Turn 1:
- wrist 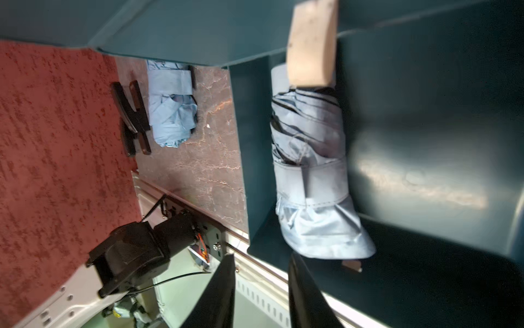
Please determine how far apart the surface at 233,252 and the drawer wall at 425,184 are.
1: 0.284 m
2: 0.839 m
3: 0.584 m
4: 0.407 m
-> 1
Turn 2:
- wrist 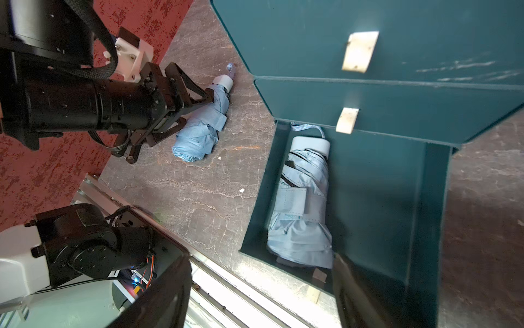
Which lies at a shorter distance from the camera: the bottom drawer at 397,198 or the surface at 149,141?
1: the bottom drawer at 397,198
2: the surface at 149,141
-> 1
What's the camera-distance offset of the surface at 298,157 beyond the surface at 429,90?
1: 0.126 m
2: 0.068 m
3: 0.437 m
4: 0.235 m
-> 1
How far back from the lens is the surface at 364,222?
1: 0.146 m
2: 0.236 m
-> 2
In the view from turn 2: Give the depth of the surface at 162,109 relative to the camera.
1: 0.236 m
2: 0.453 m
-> 1
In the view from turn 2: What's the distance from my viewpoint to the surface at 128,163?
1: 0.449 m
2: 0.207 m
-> 1
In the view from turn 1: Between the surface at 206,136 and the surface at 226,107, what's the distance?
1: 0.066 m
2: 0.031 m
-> 1
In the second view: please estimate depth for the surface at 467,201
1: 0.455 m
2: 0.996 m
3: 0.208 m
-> 3
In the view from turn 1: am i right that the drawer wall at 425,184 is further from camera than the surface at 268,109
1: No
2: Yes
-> 1
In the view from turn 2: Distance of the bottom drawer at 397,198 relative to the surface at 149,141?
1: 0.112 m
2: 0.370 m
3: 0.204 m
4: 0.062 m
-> 2
